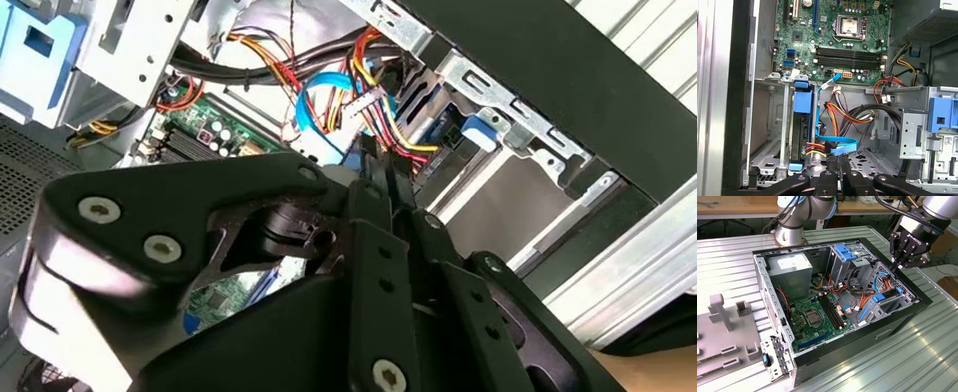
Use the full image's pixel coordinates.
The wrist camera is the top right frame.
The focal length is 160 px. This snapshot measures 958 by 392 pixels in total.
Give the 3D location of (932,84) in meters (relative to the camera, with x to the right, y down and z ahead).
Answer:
(0.237, -0.035, 0.360)

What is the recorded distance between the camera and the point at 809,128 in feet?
0.716

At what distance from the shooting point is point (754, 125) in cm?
26.7

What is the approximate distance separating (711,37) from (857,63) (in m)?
0.328

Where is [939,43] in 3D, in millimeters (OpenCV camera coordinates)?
(248, -125, 351)

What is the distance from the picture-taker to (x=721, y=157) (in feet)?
1.180

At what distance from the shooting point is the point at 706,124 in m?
0.355

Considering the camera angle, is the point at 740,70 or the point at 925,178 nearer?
the point at 740,70

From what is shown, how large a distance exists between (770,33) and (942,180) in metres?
0.378

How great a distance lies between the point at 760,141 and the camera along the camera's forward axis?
0.296 meters

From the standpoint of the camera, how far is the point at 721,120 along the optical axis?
14.08 inches

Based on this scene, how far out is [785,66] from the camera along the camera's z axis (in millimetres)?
345

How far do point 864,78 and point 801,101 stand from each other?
0.194m

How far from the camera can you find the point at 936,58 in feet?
1.168

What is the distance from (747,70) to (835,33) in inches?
8.72

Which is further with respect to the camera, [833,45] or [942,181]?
[833,45]

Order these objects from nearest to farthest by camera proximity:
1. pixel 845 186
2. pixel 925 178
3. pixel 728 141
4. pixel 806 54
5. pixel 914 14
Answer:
pixel 845 186
pixel 728 141
pixel 925 178
pixel 914 14
pixel 806 54

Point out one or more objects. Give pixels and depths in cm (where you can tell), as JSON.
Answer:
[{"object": "bare blue bracket", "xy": [942, 119], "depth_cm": 21.2}, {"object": "motherboard", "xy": [831, 40], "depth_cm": 35.1}, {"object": "cage", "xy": [780, 122]}]
